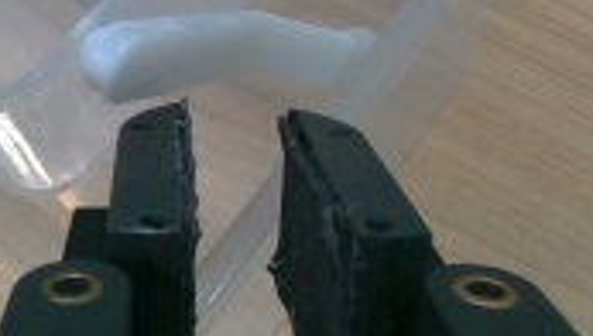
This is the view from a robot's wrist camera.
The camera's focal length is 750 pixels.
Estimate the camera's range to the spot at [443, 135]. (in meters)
0.239 meters or so.
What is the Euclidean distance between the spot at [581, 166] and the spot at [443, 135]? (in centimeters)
About 3.9 centimeters apart.
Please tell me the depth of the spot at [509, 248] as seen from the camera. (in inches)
Depth: 8.7 inches.
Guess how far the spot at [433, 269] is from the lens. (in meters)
Somewhere near 0.079 meters.
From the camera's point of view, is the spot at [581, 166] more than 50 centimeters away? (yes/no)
no
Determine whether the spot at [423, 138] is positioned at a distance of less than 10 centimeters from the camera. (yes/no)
no
